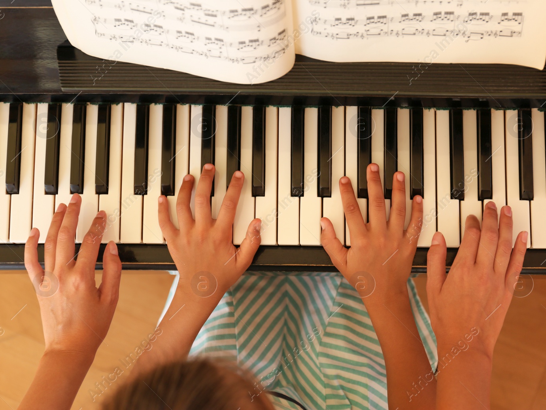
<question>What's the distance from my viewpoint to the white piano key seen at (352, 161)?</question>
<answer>Roughly 52cm.</answer>
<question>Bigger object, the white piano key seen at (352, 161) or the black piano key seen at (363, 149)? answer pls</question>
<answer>The white piano key.</answer>
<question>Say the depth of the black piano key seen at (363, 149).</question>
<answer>Roughly 52cm.</answer>
